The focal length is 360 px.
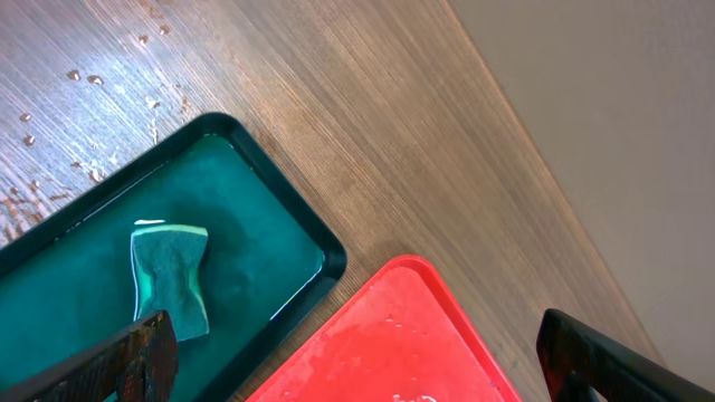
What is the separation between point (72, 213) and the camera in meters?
0.271

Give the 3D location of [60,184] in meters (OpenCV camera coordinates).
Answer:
(-0.232, -0.014, 0.279)

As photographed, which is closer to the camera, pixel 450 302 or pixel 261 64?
pixel 261 64

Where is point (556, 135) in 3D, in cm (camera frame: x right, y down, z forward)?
(27.9, -9.4, 50.7)

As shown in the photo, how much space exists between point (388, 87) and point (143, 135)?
10.43 inches

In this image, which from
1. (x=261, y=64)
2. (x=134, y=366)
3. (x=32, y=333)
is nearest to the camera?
(x=134, y=366)

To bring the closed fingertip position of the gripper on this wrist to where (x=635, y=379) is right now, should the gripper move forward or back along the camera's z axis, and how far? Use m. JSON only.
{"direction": "back", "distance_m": 0.032}

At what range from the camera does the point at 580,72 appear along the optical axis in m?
0.432

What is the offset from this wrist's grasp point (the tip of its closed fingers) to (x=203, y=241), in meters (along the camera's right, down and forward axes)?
(-0.126, -0.001, 0.202)

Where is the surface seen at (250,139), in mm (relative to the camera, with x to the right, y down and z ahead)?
(-93, -55, 313)

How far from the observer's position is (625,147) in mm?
453

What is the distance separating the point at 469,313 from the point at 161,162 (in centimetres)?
38.2

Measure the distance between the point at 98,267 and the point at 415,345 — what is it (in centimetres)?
31.6

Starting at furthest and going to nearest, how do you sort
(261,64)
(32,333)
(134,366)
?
(261,64), (32,333), (134,366)

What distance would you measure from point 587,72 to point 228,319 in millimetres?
479

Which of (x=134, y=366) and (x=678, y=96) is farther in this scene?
(x=678, y=96)

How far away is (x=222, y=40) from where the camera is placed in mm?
350

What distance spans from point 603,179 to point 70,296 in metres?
0.613

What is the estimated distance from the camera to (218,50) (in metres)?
0.348

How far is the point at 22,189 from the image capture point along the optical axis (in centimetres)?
26.8

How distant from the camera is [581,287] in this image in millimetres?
559

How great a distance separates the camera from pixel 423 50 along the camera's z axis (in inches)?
18.29

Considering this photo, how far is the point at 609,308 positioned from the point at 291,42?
62.4cm

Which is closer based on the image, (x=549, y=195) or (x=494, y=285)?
(x=494, y=285)

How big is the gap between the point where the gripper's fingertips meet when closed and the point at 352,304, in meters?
0.292

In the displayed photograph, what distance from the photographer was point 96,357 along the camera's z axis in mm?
68

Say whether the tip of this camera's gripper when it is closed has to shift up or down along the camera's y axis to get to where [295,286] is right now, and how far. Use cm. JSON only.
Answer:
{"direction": "down", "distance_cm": 4.8}
